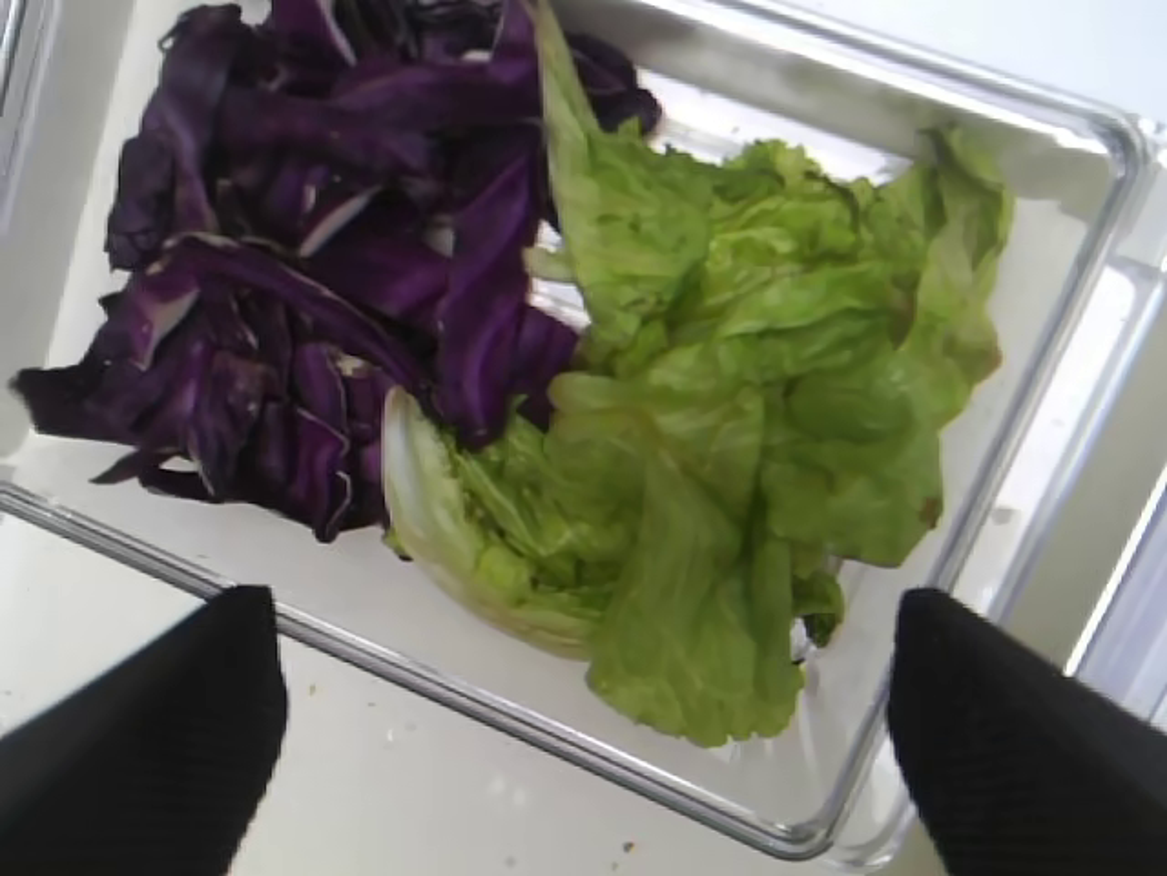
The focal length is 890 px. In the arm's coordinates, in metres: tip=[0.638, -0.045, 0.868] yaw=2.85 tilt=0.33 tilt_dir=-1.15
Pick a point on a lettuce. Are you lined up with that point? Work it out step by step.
Lettuce: at (766, 457)
Where the gripper would land: (649, 542)
Error right in the image: about 0.022 m
Error up in the image: about 0.018 m
Image right, in the arm's axes = (cos(yaw), sin(yaw)) = (cos(2.85), sin(2.85)) = (-0.958, 0.287)
Image up, in the arm's axes = (-sin(yaw), cos(yaw)) = (-0.287, -0.958)
Move = error right * image right + error up * image up = 0.022 * (-0.958, 0.287) + 0.018 * (-0.287, -0.958) = (-0.026, -0.011) m
Target = tip + move = (0.638, -0.045) + (-0.026, -0.011) = (0.612, -0.056) m
Length of the move = sqrt((-0.026)^2 + (-0.011)^2) = 0.028 m
Lined up (within 0.02 m)? 0.028 >= 0.02, so no
